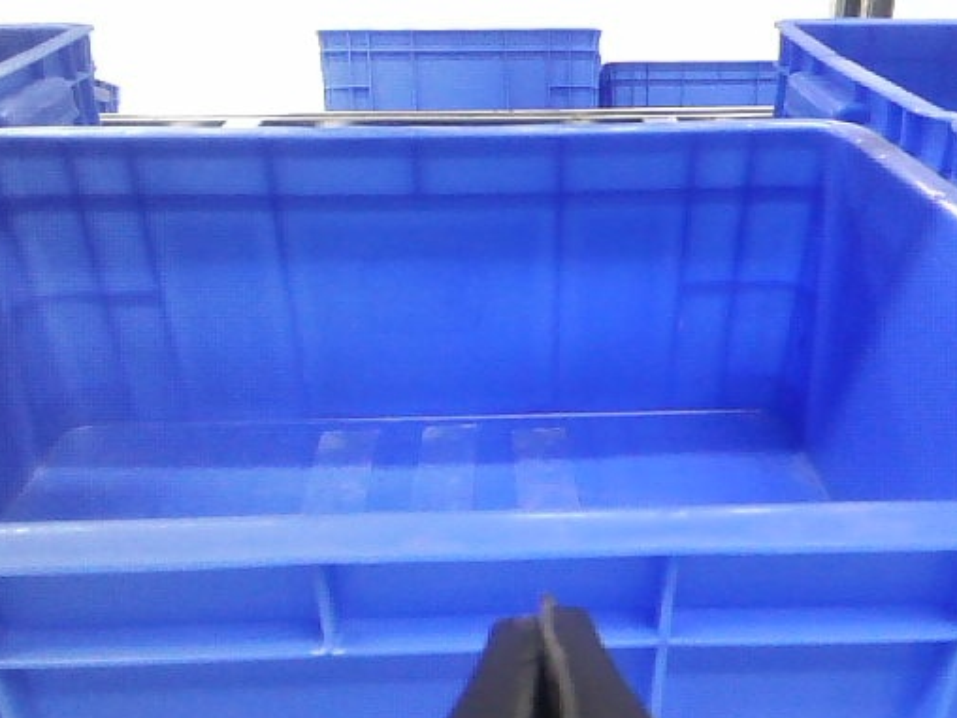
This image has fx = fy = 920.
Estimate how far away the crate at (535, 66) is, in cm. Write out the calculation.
Real size: about 32.2 cm
Edge pixels: (323, 71), (598, 68)
Size in pixels = sqrt((598 - 323)^2 + (71 - 68)^2) = 275 px
Distance = focal length * real size / size in pixels = 920 * 32.2 / 275 = 107.7 cm
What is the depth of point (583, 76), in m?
1.088
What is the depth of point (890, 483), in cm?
37.4
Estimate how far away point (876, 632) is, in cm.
18.4
